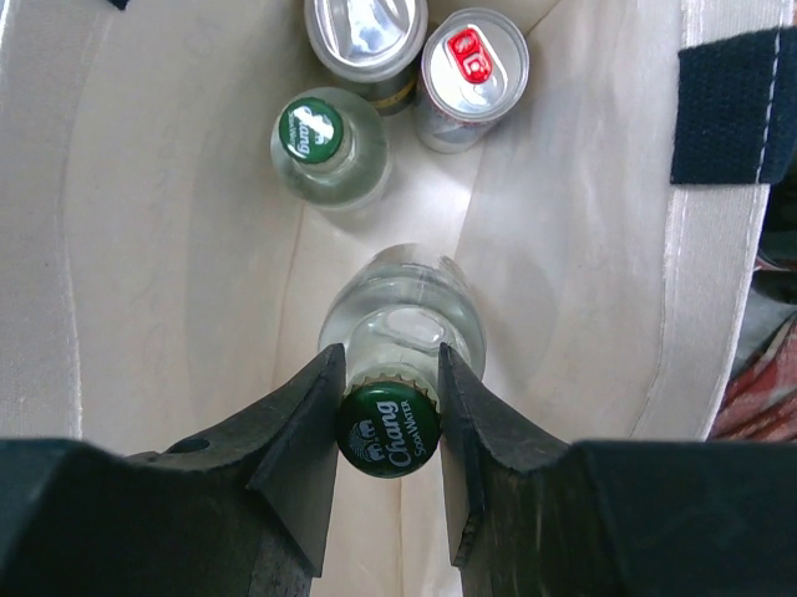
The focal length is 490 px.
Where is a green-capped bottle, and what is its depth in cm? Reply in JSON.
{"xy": [330, 149], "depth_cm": 20.3}
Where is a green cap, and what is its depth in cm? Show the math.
Pixel: (311, 124)
Edge pixels: (311, 97), (311, 163)
Span in pixels = 163 - 97 = 66 px
True span ~ 2.6 cm
Depth = focal length * true span / span in pixels = 490 * 2.6 / 66 = 19.3 cm
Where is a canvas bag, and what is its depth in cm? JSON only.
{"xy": [169, 286], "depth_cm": 20.6}
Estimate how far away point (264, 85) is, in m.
0.238
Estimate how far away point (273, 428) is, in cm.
8.2
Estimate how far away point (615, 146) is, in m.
0.176
